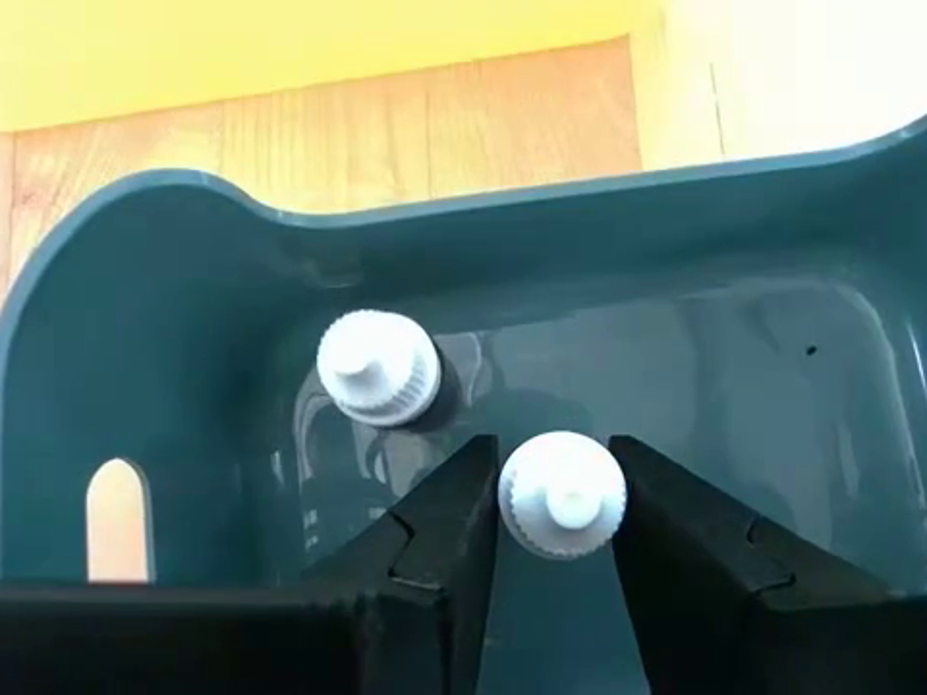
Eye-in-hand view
> If you stood in front of the camera looking at it, would the teal bin at (815,317) be on your right?
no
> If I poke the teal bin at (815,317) on its left side, will it slide toward the centre of the photo?
no
> Which side, right or left, should the arm veer to avoid clipping the yellow tray at (12,64)?
right
